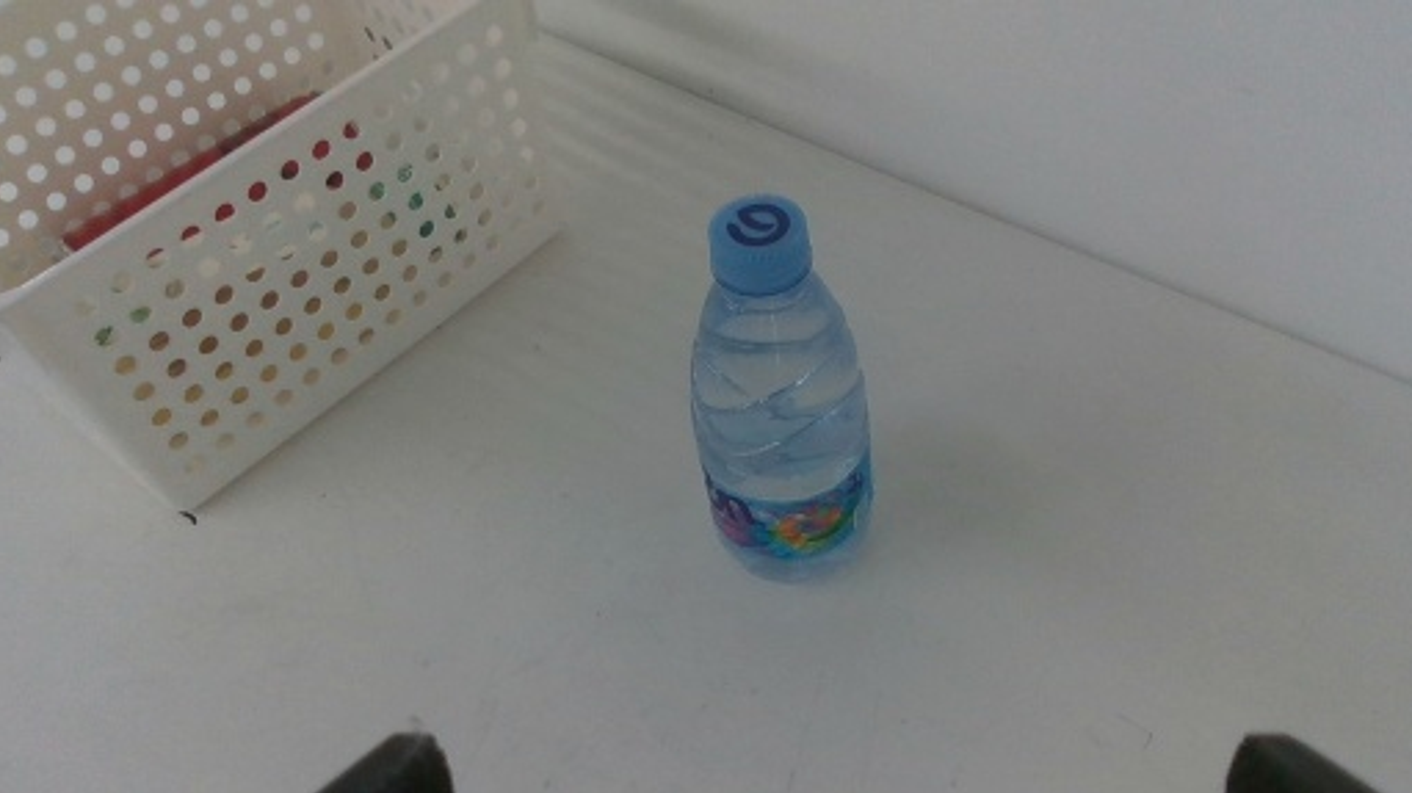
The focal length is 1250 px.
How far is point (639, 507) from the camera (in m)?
0.531
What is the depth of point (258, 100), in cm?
66.2
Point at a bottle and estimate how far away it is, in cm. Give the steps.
Location: (786, 402)
Endpoints: (692, 384), (863, 374)
Span in pixels = sqrt((863 - 692)^2 + (384 - 374)^2) = 171 px
True span: about 5.9 cm
Depth = focal length * true span / span in pixels = 1250 * 5.9 / 171 = 43.1 cm
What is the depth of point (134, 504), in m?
0.552
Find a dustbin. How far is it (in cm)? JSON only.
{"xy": [302, 305], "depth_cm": 52.7}
